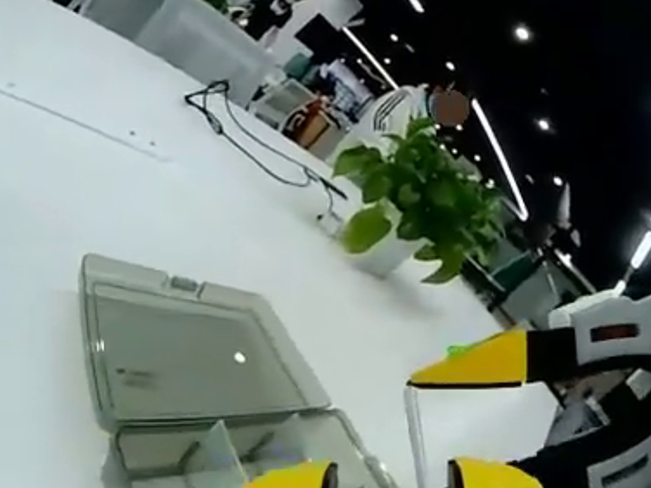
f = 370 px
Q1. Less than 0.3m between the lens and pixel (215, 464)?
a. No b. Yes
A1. b. Yes

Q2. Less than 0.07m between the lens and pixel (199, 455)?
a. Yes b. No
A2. b. No

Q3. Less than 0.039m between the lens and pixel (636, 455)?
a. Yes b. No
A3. b. No

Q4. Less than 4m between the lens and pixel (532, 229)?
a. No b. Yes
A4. b. Yes

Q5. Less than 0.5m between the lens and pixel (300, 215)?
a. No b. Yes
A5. a. No

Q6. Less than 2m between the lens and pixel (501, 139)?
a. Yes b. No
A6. b. No

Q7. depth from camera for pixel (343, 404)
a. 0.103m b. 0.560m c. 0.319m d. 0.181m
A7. c. 0.319m

